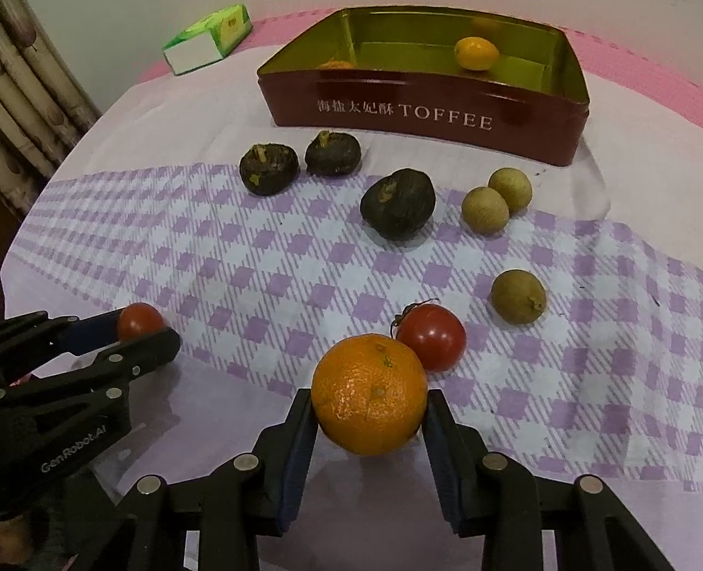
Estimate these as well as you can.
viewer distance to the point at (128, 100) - 43 centimeters
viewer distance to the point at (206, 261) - 19 centimeters
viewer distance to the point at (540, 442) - 11 centimeters
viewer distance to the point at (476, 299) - 15 centimeters
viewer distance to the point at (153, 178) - 26 centimeters
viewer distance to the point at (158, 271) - 20 centimeters
